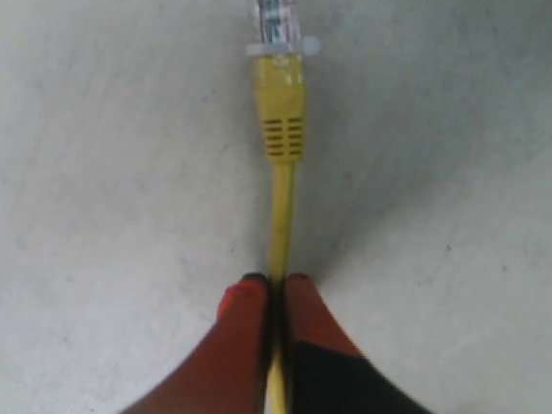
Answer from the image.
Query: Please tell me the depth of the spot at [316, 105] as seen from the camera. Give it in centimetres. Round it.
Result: 13 cm
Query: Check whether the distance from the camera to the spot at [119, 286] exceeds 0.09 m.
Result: yes
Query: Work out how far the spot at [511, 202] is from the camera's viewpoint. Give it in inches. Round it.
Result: 5 in
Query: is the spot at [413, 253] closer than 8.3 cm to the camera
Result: no
